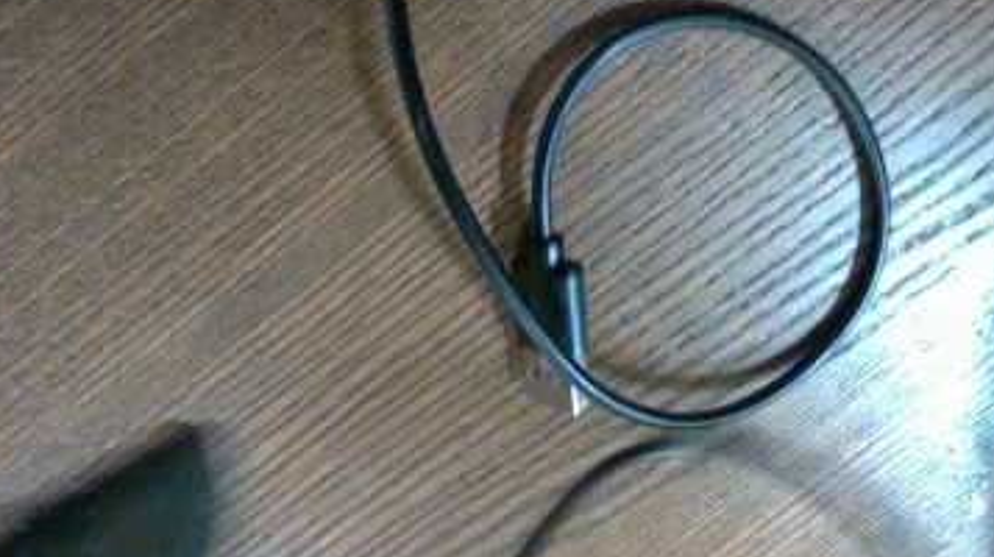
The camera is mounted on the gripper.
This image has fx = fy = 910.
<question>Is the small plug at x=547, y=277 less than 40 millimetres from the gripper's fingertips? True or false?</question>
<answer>false</answer>
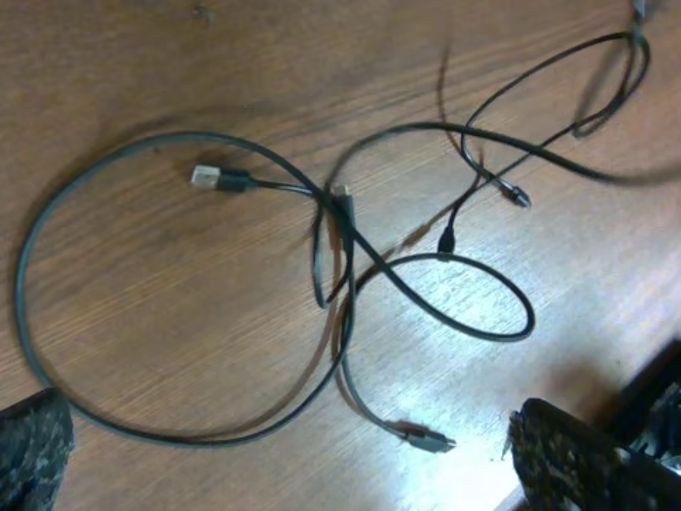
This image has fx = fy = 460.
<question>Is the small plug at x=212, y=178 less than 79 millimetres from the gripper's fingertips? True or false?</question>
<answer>false</answer>
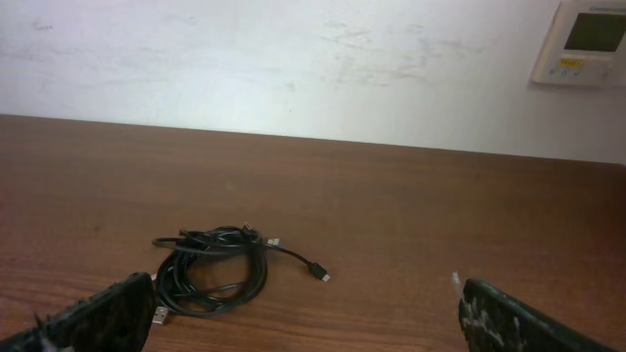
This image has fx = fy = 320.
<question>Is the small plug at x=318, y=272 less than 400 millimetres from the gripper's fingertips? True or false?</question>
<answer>true</answer>
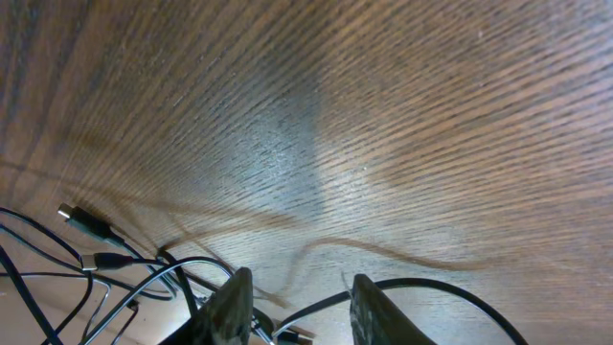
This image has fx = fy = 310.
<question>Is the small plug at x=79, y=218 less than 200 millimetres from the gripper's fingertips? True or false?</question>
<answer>true</answer>
